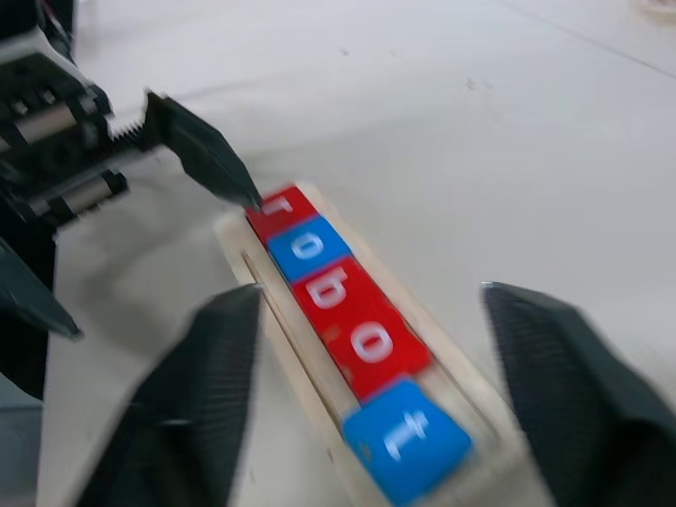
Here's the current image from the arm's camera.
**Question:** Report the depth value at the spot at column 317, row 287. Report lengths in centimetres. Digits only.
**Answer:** 17.6

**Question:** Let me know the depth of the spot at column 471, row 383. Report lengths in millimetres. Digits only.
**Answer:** 144

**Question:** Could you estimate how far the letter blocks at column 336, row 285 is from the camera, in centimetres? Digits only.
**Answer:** 17.5

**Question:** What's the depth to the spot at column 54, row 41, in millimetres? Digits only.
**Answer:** 205

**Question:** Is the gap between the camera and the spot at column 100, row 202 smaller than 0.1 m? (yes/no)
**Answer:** No

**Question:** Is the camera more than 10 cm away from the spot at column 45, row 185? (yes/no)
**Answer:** Yes

